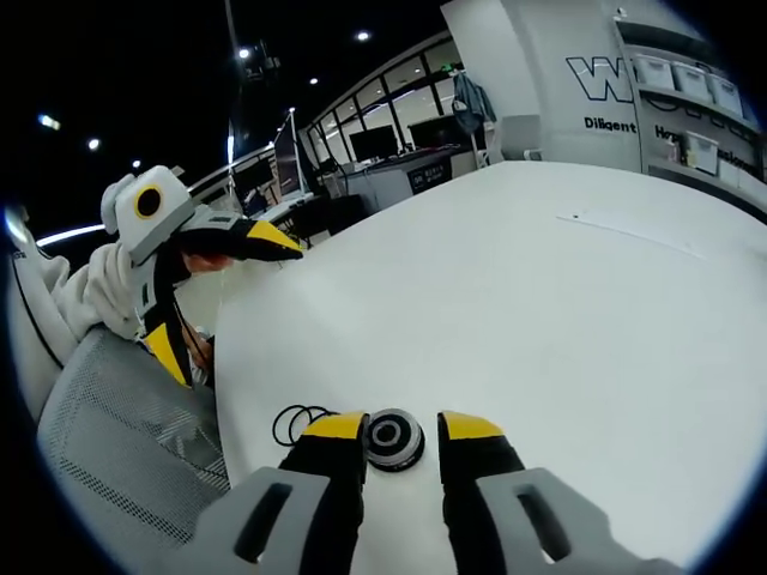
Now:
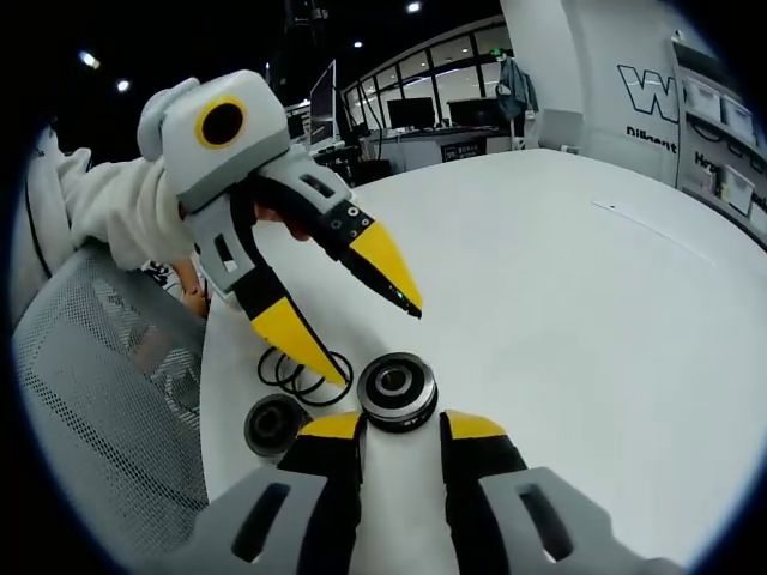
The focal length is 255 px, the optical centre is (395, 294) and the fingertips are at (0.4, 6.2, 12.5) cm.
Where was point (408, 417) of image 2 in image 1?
[401, 461]
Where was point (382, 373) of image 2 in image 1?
[377, 428]
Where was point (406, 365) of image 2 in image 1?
[396, 420]
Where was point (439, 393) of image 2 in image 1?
[425, 431]
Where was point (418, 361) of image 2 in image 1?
[405, 415]
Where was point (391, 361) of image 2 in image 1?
[383, 417]
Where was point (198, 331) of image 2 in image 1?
[209, 400]
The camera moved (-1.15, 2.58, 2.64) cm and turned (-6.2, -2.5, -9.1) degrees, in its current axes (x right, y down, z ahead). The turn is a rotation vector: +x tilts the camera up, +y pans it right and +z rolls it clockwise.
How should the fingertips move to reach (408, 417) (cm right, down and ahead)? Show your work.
Same point in image 1: (401, 461)
Lens distortion: too large to triangulate
Depth by eye ~ 11.4 cm
Right of the camera ~ 0.6 cm
Down from the camera ~ 6.0 cm
Offset = (right, down, depth) - fingertips = (0.6, 6.0, 11.4) - (0.4, 6.2, 12.5) = (0.2, -0.2, -1.1) cm
Between the fingers? yes
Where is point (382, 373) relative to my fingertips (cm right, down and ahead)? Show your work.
Same point in image 1: (377, 428)
Lens distortion: too large to triangulate
Depth by eye ~ 13.1 cm
Right of the camera ~ -0.6 cm
Down from the camera ~ 4.2 cm
Offset = (right, down, depth) - fingertips = (-0.6, 4.2, 13.1) - (0.4, 6.2, 12.5) = (-1.0, -2.0, 0.6) cm
Between the fingers? no
